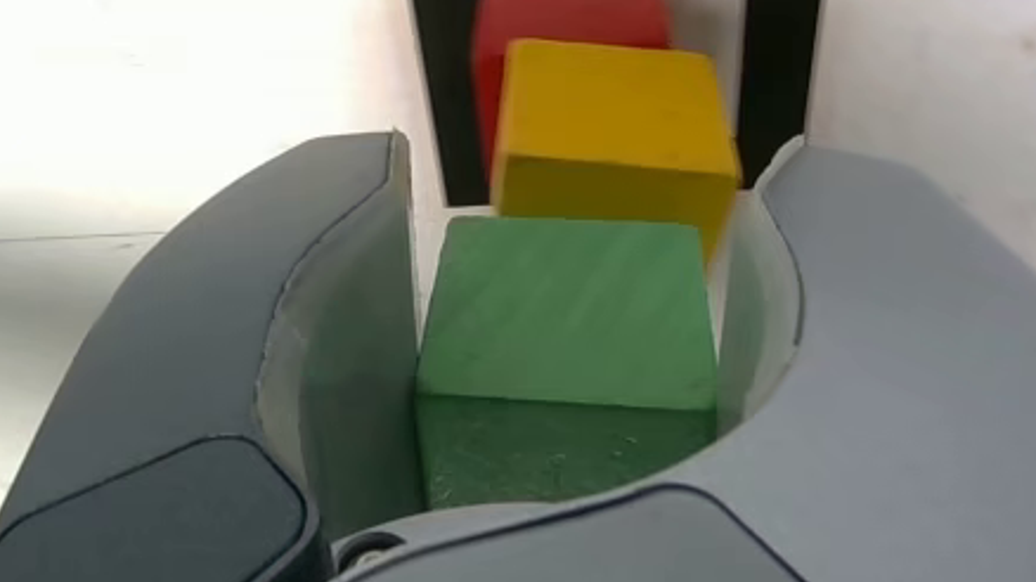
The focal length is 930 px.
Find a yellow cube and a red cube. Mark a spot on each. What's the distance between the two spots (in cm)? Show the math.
Yellow cube: at (611, 131), depth ~ 16.2 cm
Red cube: at (611, 1), depth ~ 20.0 cm
Gap across the image ~ 3.3 cm
Depth gap = 20.0 - 16.2 = 3.8 cm
Straight-line distance = sqrt(gap across the image**2 + depth gap**2) = sqrt(3.3**2 + 3.8**2) = 5.0 cm
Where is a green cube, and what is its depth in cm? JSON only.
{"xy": [568, 332], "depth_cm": 12.4}
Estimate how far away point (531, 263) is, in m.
0.134
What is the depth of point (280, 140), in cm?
25.8
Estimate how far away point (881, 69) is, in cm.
22.3
